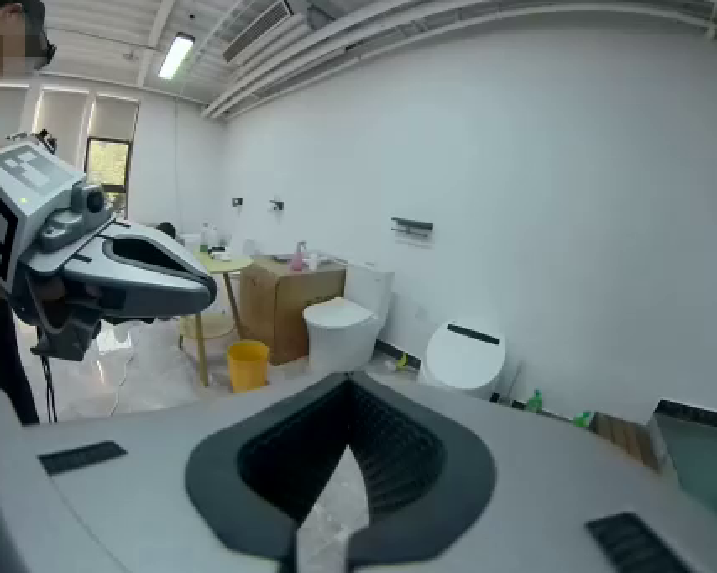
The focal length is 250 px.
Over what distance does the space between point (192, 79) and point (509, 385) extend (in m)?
5.34

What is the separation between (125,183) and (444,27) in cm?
496.4

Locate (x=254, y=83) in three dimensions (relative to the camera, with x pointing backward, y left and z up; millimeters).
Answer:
(-2445, 1324, 2517)

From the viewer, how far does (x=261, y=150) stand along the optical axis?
121.18 inches

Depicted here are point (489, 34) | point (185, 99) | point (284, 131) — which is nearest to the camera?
point (489, 34)

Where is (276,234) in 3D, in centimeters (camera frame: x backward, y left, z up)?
(-298.5, 101.4, 62.7)

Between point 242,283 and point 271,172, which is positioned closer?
point 242,283

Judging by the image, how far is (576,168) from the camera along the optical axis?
3.475ft

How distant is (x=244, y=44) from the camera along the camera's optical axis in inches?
67.85

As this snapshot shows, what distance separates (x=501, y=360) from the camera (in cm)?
122.1

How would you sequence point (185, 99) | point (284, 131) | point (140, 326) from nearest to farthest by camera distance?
point (140, 326) → point (284, 131) → point (185, 99)

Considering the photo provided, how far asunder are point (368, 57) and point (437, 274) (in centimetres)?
204.6

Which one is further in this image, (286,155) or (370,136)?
(286,155)

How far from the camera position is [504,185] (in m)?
1.35

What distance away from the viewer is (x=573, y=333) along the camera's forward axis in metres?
1.21

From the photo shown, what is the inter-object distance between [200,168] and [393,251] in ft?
13.48

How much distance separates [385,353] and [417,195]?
1.27m

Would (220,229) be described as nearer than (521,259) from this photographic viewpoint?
No

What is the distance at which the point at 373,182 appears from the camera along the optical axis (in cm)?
196.0

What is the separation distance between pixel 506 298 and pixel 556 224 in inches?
20.73

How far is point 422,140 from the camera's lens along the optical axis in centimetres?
163.3

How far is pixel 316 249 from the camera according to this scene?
251.7 centimetres

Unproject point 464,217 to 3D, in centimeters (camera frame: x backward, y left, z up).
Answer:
(-154.7, -69.4, 43.7)
